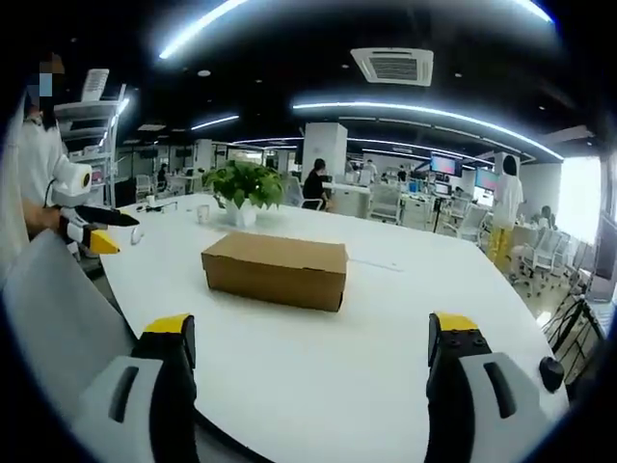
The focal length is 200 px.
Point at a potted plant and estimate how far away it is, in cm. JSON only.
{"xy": [249, 185], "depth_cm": 81.1}
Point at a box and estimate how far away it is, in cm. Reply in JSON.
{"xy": [281, 270], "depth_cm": 36.8}
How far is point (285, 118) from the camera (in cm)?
514.6
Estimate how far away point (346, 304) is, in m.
0.408
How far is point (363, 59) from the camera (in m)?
1.714
